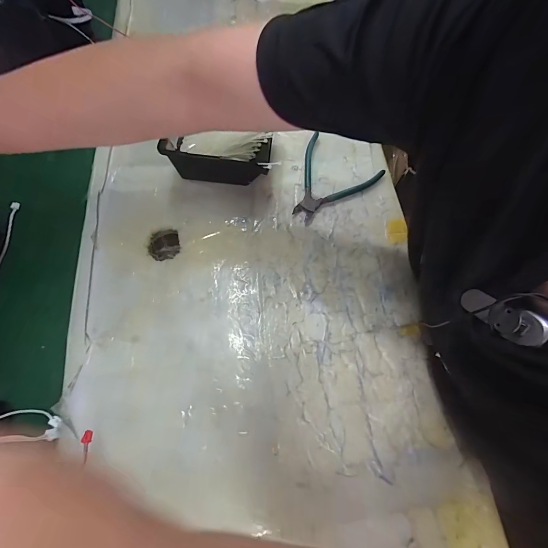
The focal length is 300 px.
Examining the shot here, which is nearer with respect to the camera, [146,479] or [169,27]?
[146,479]

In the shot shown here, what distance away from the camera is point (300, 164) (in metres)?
0.442

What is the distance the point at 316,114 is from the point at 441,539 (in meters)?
0.392

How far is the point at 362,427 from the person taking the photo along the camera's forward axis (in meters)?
0.317

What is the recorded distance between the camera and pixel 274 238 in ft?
1.304

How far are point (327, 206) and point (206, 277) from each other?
18.9cm

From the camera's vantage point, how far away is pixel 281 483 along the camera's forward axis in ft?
0.965

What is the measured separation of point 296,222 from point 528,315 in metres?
0.271

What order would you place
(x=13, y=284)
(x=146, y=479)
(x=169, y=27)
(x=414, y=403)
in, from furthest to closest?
(x=169, y=27)
(x=13, y=284)
(x=414, y=403)
(x=146, y=479)

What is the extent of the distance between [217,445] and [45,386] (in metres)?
0.200

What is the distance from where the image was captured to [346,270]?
387 mm

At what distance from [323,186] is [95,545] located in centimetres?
41.5

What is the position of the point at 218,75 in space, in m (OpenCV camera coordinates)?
(-0.042, -0.151, 0.229)

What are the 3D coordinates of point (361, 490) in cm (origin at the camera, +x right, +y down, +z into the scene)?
(8.6, 21.3, 29.7)

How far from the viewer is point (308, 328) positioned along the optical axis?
35.2cm

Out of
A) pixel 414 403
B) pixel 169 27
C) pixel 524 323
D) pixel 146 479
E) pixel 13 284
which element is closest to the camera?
pixel 524 323

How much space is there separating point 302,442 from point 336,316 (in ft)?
0.456

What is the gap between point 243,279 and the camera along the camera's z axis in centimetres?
37.1

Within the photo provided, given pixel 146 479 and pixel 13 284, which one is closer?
pixel 146 479

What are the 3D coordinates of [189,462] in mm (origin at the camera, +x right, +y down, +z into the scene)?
(-83, 186, 297)

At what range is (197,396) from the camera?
322mm

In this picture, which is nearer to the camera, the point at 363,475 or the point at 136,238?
the point at 363,475

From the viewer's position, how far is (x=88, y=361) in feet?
1.060
